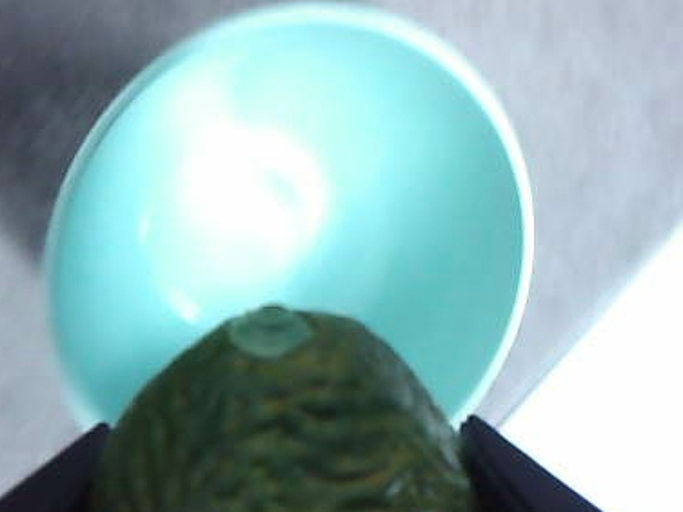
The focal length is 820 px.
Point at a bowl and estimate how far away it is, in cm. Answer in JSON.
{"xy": [311, 155], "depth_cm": 23.9}
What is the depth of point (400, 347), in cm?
23.3
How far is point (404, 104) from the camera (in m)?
0.211
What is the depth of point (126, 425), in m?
0.100
